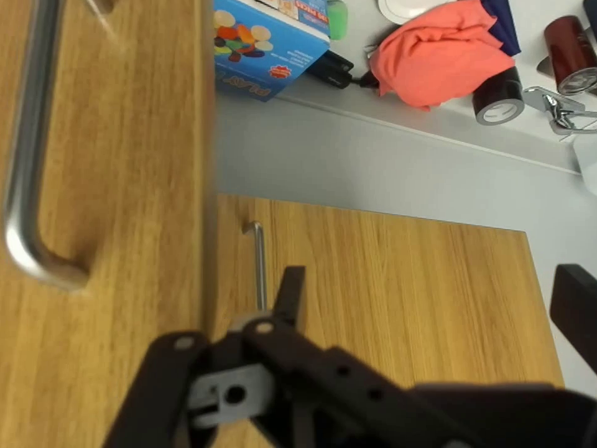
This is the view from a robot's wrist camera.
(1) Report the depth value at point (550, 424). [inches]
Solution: It's roughly 3.2 in from the lens.
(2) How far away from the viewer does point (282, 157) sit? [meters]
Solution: 0.920 m.
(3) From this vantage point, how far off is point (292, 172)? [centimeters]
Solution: Its depth is about 92.2 cm.
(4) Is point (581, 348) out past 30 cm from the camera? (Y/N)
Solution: N.
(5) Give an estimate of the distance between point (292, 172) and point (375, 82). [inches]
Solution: They're about 11.8 in apart.
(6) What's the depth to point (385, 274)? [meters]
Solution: The camera is 0.473 m from point (385, 274).
